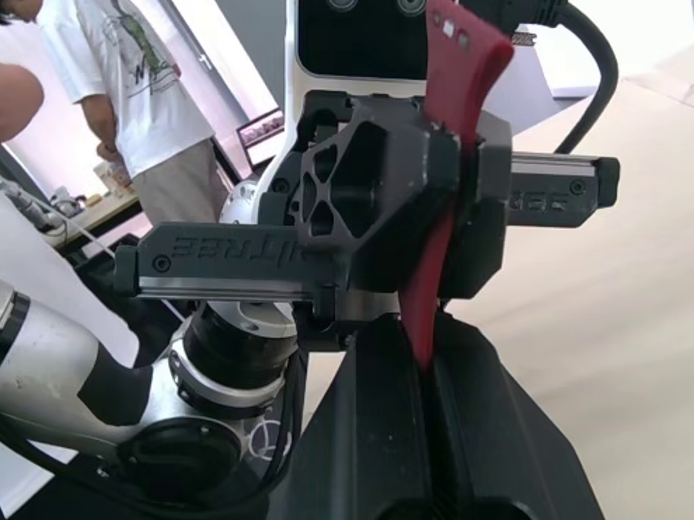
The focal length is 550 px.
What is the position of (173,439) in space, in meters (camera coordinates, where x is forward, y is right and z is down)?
(0.288, -0.090, 0.093)

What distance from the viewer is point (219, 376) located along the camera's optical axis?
28.1cm

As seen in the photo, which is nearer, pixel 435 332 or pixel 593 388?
pixel 435 332

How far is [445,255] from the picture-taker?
0.076 metres

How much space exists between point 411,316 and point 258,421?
0.254 metres

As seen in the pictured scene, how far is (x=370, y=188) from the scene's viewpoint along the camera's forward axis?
3.42 inches

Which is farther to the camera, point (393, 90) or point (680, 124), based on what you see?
point (680, 124)

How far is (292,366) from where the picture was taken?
31.3 centimetres

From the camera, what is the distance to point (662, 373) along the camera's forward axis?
27.7 cm

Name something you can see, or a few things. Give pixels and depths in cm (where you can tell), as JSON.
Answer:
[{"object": "white shirt", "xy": [115, 72], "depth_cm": 131.5}, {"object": "strap", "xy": [461, 70]}]

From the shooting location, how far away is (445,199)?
0.229 feet

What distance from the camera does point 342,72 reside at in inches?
5.71

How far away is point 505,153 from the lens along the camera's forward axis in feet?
0.226

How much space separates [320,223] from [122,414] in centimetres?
23.1

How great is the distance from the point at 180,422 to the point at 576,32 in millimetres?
249

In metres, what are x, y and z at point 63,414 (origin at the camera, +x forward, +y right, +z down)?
(0.267, -0.136, 0.074)

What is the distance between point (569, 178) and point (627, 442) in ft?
0.611

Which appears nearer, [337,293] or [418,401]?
[418,401]
